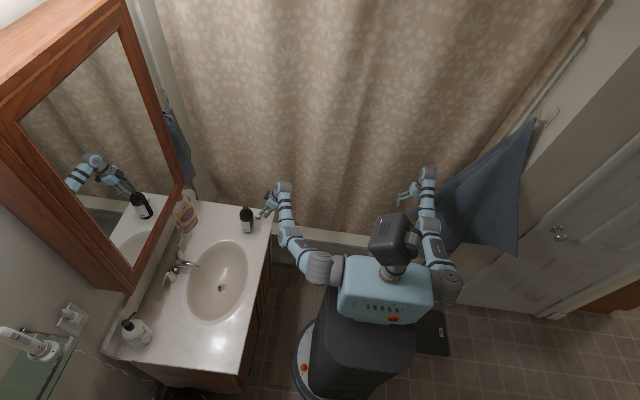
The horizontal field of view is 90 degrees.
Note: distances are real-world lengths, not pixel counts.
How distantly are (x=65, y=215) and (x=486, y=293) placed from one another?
2.305 metres

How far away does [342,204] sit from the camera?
6.368 feet

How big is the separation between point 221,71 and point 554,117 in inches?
49.86

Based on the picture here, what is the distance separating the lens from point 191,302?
1.429 meters

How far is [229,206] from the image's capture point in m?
1.719

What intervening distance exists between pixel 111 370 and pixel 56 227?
31.24 inches

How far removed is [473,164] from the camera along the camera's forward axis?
1489mm

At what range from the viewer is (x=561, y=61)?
114.5cm

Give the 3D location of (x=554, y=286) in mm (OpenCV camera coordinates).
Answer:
(1467, 541, 2017)

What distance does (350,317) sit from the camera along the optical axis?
1111 mm

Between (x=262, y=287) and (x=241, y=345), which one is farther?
(x=262, y=287)

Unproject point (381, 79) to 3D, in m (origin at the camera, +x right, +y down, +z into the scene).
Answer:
(0.241, -0.473, 1.265)

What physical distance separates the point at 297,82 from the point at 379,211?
0.924m

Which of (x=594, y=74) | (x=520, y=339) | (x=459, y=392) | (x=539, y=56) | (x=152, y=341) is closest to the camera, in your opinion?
(x=594, y=74)

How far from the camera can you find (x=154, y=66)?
4.039 ft

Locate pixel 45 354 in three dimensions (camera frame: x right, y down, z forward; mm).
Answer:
(-679, 382, 798)

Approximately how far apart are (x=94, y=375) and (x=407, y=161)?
5.019 feet

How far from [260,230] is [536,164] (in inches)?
48.98

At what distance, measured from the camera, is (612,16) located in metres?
0.978

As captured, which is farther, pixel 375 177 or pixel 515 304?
pixel 515 304

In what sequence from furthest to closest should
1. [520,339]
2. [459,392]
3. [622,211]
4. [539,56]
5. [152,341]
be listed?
[520,339]
[459,392]
[622,211]
[152,341]
[539,56]

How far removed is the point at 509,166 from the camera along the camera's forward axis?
51.43 inches

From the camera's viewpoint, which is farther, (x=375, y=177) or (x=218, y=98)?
(x=375, y=177)
